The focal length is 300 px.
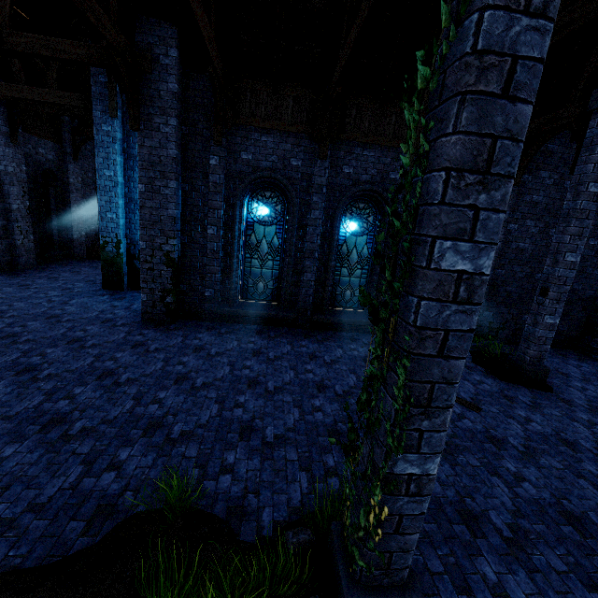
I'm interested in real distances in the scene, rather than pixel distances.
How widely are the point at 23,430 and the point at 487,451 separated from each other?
24.5ft

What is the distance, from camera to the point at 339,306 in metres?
10.4

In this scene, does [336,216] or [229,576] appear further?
[336,216]

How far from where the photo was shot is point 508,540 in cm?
366

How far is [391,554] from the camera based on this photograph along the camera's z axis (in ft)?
8.24

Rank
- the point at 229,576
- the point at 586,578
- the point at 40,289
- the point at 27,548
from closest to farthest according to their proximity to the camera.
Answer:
the point at 229,576 → the point at 27,548 → the point at 586,578 → the point at 40,289

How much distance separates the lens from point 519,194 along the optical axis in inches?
375

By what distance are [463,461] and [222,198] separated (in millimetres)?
8446

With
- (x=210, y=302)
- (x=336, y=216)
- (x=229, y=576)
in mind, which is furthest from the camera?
(x=210, y=302)

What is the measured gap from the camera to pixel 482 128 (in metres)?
1.70

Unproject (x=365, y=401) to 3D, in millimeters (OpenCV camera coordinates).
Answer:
(552, 845, 2471)

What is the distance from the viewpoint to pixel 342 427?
5375 mm

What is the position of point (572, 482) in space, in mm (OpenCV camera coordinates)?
(4299, 2888, 4703)

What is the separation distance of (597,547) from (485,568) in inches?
66.3

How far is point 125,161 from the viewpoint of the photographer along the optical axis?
1106 centimetres

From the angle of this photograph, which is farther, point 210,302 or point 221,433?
point 210,302

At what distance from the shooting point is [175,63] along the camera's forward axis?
7.48 metres

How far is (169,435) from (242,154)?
7.42m

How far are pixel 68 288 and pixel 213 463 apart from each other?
1098 cm

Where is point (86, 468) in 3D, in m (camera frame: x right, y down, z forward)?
(-2.83, 2.26, 3.98)

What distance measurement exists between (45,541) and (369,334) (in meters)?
8.94

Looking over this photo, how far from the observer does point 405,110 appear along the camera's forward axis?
7.23ft

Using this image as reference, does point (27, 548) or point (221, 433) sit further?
point (221, 433)
